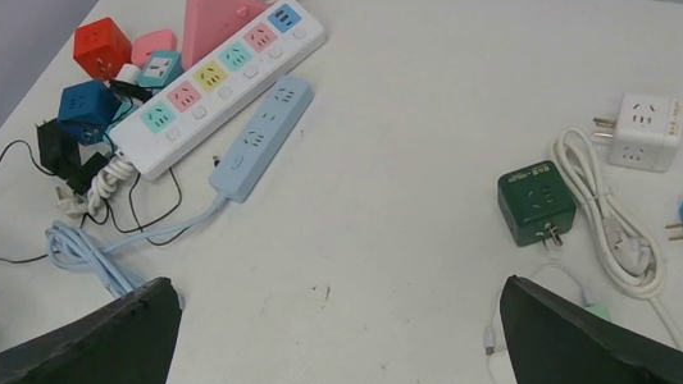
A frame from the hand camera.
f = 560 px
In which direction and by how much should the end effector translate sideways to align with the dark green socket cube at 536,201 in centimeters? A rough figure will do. right 17
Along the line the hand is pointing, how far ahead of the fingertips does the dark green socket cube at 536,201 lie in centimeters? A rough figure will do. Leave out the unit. 25
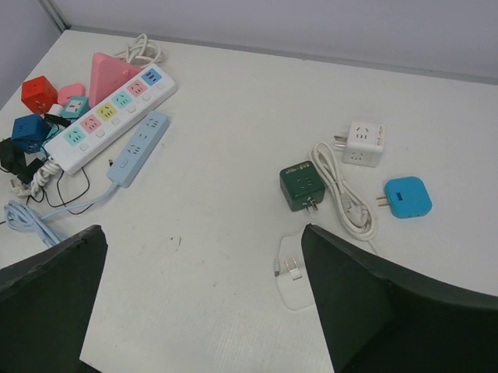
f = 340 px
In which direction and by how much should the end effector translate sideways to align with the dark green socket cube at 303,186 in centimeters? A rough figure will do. right 15
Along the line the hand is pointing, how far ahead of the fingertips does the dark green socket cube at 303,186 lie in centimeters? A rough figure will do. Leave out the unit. 26
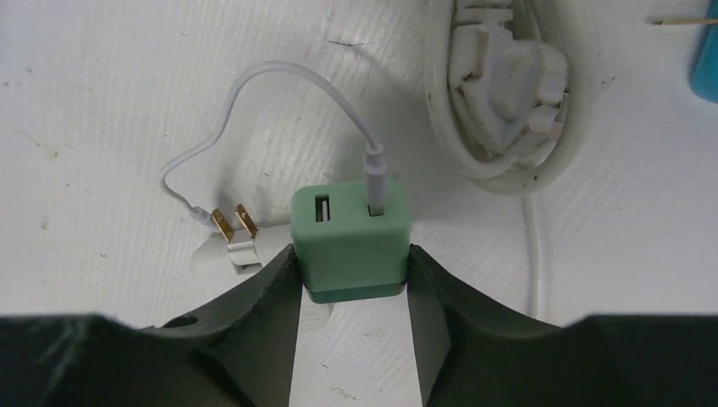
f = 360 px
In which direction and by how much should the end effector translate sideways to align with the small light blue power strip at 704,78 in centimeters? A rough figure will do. right 12
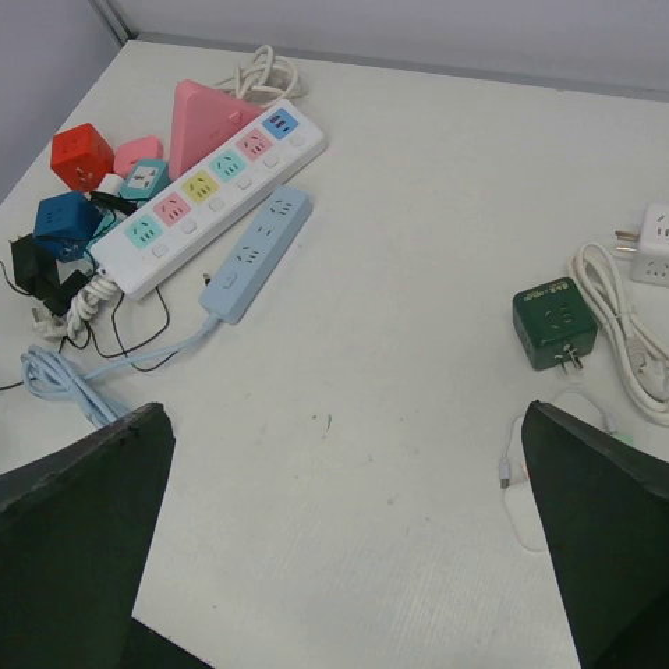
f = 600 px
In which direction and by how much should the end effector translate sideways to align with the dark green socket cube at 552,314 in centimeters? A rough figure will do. right 17
